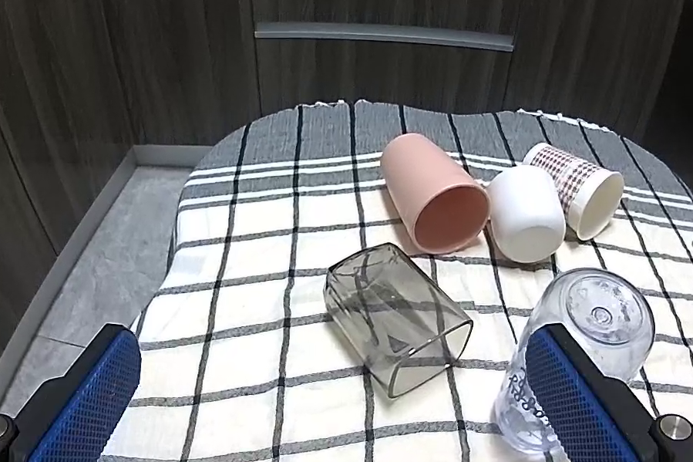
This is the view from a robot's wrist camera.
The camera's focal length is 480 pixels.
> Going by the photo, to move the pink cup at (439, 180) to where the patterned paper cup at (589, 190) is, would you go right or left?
Right.
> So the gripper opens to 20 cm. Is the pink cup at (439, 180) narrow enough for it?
Yes.
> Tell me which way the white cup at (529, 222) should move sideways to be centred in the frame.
Left.
